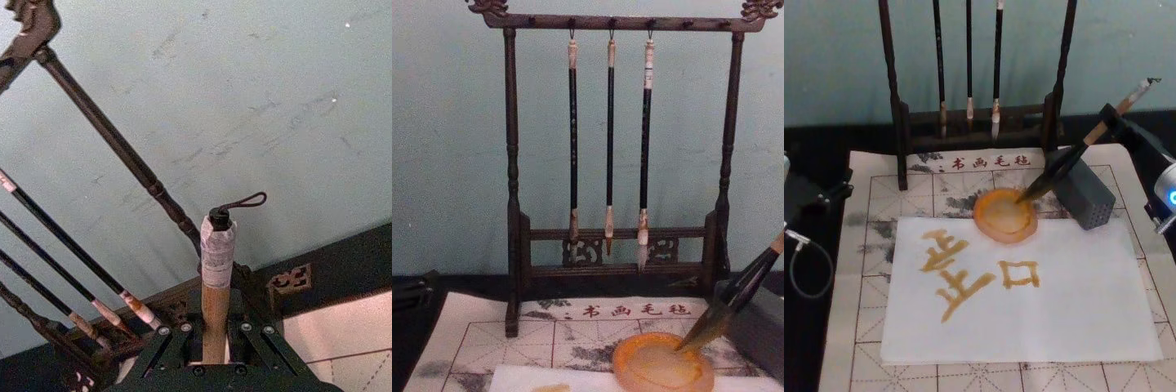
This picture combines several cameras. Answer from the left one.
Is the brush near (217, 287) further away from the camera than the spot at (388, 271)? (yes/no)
No

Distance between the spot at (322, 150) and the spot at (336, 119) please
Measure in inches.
They're about 1.4 in apart.

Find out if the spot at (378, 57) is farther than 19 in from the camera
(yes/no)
No

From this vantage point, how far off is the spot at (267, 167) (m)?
Its depth is about 0.355 m.

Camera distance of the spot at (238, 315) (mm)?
About 153 mm from the camera.

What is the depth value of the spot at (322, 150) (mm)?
Estimated at 331 mm.

